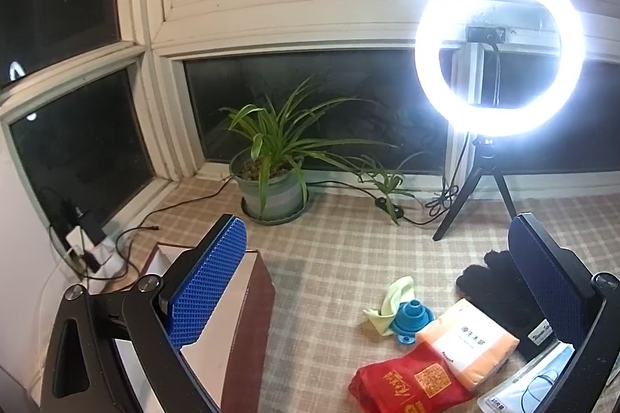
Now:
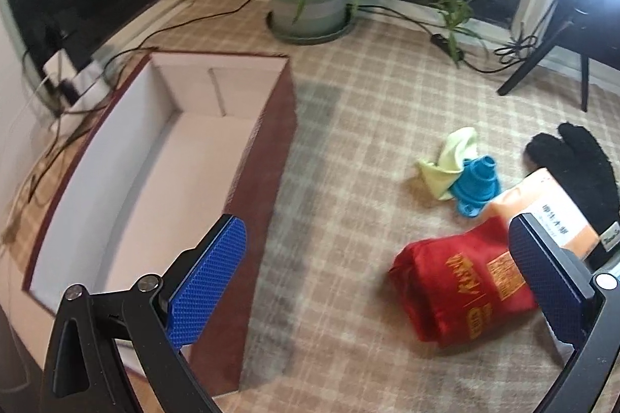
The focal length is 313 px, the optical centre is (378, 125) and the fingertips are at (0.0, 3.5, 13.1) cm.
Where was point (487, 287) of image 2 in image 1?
[416, 390]
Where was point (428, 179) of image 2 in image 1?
[373, 322]
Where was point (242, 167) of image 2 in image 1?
[239, 324]
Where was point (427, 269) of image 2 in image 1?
[371, 383]
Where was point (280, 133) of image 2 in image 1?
[263, 299]
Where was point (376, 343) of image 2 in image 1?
out of view
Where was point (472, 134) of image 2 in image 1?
[409, 281]
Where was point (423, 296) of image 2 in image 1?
[372, 400]
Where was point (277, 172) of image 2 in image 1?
[264, 327]
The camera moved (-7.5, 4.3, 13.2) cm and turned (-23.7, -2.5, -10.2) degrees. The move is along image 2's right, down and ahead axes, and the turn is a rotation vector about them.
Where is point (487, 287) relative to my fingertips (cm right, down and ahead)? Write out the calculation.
Match in image 1: (416, 390)
Lens distortion: too large to triangulate
Depth by eye ≈ 21.5 cm
Right of the camera ≈ 8.7 cm
Down from the camera ≈ 12.9 cm
Offset = (right, down, depth) − fingertips = (8.7, 12.9, 21.5) − (0.0, 3.5, 13.1) = (8.7, 9.4, 8.4) cm
Would closing now pinch that exact spot? no
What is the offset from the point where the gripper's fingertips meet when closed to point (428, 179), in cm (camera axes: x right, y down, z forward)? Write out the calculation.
Match in image 1: (373, 322)
Lens distortion: too large to triangulate
Depth by eye ≈ 31.4 cm
Right of the camera = (x − centre x) × depth ÷ focal length = (428 − 378) × 31.4 ÷ 313 = 5.0 cm
Down from the camera = (y − centre y) × depth ÷ focal length = (179 − 125) × 31.4 ÷ 313 = 5.4 cm
Offset = (right, down, depth) − fingertips = (5.0, 5.4, 31.4) − (0.0, 3.5, 13.1) = (5.0, 1.9, 18.3) cm
Would closing now pinch that exact spot? no
